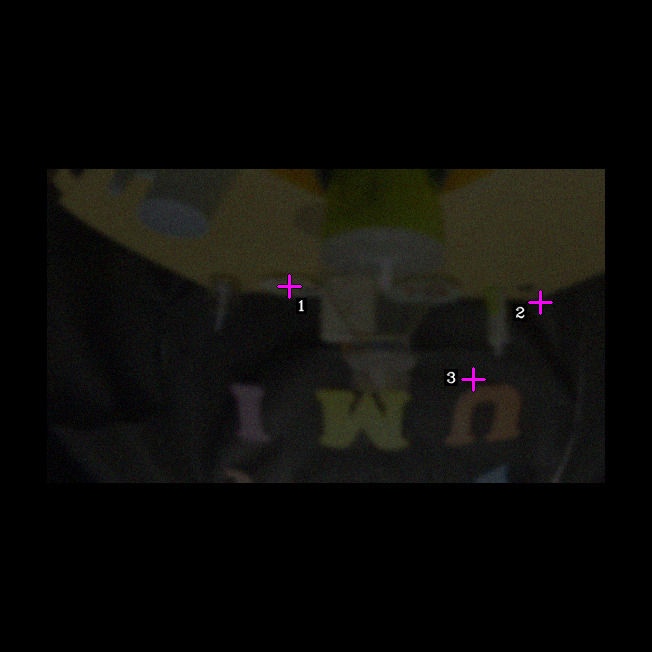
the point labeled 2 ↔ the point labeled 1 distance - 34.6 inches
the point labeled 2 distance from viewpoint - 26.6 inches
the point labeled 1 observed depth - 25.6 inches
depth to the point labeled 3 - 29.4 inches
